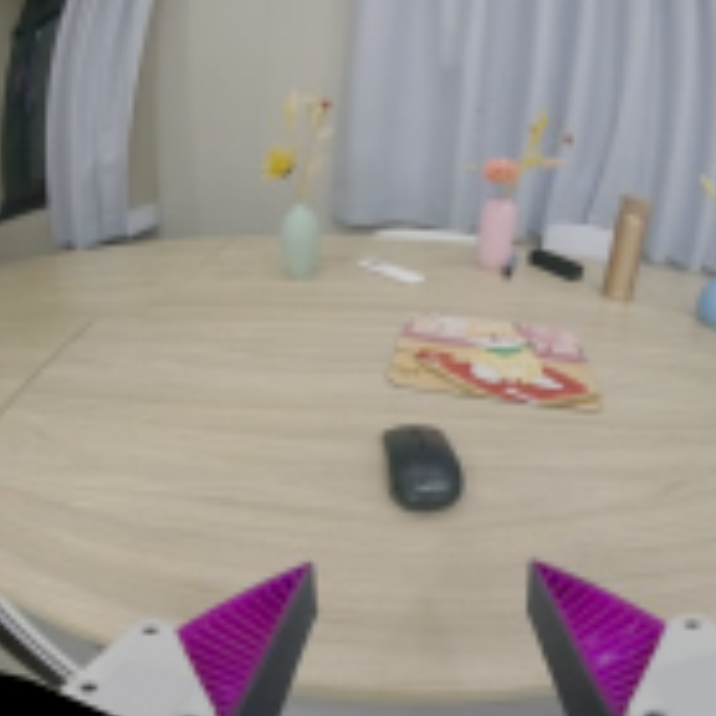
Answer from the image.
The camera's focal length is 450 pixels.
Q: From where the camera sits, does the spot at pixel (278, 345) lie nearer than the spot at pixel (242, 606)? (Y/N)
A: N
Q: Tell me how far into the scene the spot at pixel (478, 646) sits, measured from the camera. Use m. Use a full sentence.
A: Looking through the camera, the spot at pixel (478, 646) is about 0.237 m away.
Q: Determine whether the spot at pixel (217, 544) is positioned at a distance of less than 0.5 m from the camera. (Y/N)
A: Y
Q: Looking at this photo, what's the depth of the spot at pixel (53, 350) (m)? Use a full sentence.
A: The depth of the spot at pixel (53, 350) is 0.596 m.
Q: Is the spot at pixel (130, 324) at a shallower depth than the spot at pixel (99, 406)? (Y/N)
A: N
